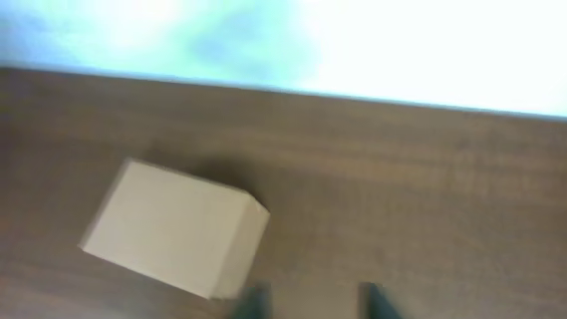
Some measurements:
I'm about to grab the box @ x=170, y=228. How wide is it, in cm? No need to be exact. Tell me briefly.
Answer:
Measured across, the box @ x=170, y=228 comes to 14 cm.
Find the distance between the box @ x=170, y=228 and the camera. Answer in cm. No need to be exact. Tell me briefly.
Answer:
The range from the camera to the box @ x=170, y=228 is 42 cm.
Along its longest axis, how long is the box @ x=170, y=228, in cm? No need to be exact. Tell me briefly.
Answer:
The true length of the box @ x=170, y=228, not its pixel size, is 23 cm.
